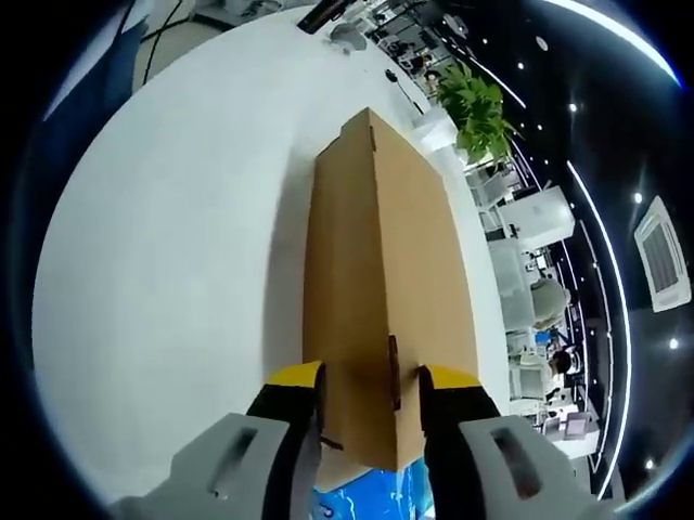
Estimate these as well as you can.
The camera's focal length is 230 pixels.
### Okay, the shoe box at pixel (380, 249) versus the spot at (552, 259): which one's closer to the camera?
shoe box at pixel (380, 249)

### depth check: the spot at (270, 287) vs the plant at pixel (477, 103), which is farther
plant at pixel (477, 103)

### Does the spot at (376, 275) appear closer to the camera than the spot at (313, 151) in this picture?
yes

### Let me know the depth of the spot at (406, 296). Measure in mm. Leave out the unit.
129

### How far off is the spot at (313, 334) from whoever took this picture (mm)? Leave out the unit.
157

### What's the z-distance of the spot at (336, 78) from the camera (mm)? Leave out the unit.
386

